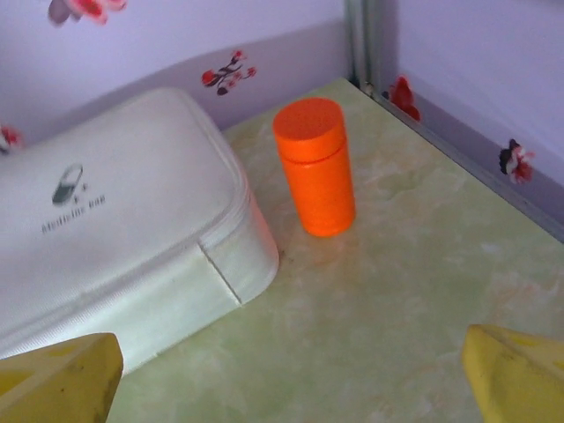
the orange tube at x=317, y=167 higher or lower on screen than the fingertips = higher
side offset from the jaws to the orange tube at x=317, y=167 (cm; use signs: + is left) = -2.2
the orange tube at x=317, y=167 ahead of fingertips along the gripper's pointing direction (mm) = 166
